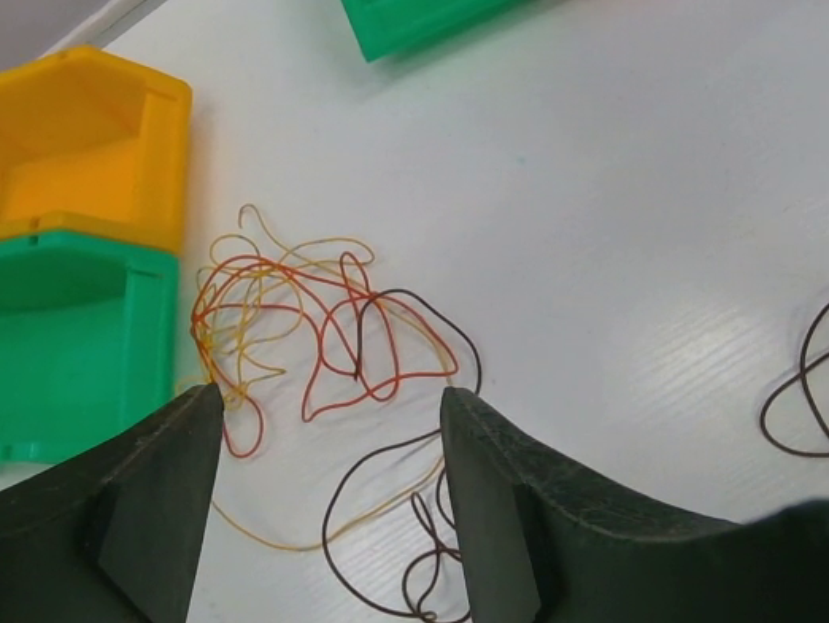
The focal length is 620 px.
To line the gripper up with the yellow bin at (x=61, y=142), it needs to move 20.0 cm to the left.
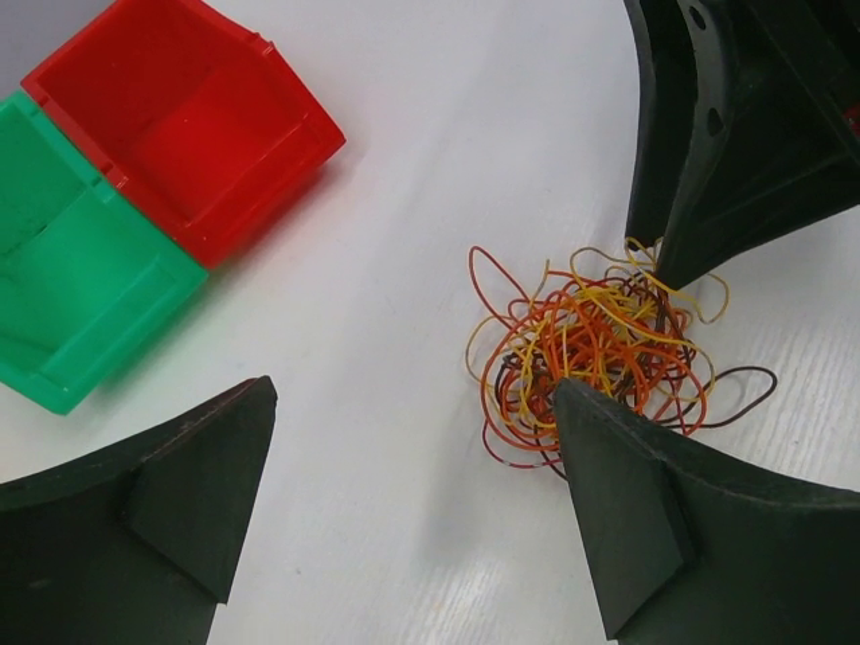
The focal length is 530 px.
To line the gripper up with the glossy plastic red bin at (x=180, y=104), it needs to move 19.2 cm to the left.
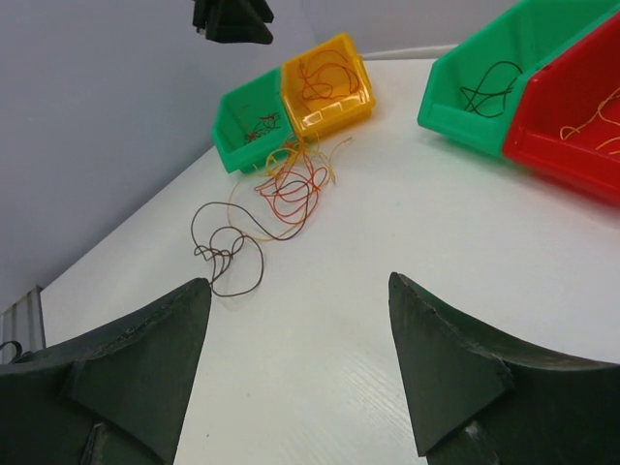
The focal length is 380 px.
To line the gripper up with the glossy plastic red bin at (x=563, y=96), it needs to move 22.7 cm to the right.
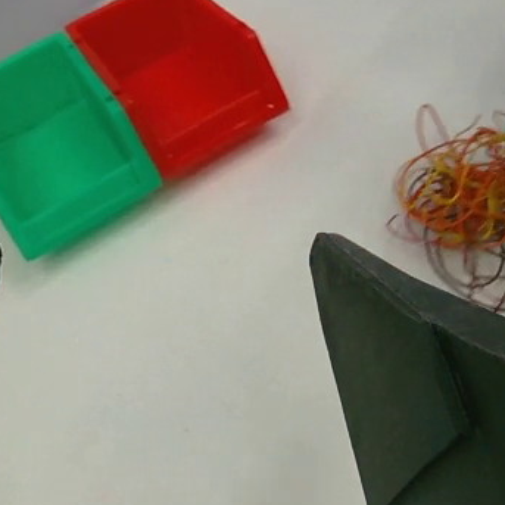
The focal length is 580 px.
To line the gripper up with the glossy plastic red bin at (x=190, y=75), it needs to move 2.1 cm to the right.
